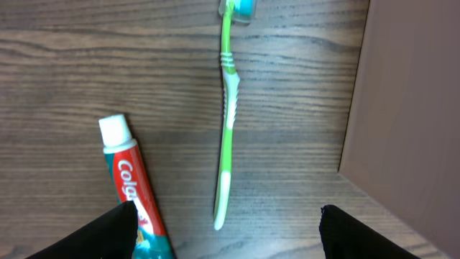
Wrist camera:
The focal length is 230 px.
Given that the toothpaste tube at x=126, y=170 won't move, must the toothbrush at x=231, y=75 go left or right to reach it? left
Where is the toothbrush at x=231, y=75 vertically in the frame compared to the toothpaste tube at x=126, y=170, up or down? up
